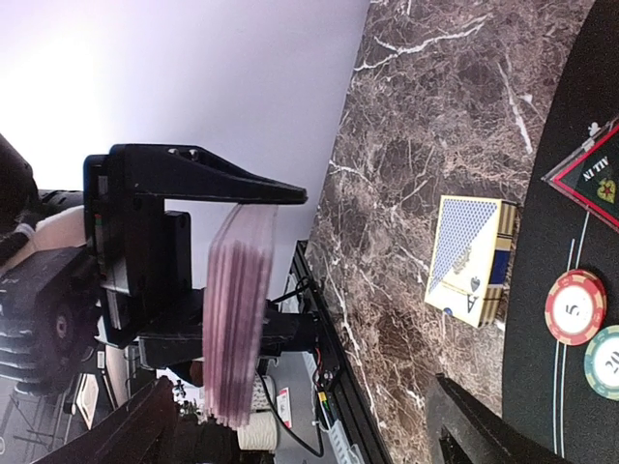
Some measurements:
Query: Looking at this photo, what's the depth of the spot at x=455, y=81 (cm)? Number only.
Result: 26.2
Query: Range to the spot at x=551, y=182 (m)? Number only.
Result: 0.161
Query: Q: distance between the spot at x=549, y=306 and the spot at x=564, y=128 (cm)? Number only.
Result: 11.2
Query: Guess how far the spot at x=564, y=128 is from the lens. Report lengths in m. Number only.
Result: 0.157
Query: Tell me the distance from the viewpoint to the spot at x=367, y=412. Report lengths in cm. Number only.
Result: 35.2
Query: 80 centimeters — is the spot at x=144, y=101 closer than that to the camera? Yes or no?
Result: Yes.
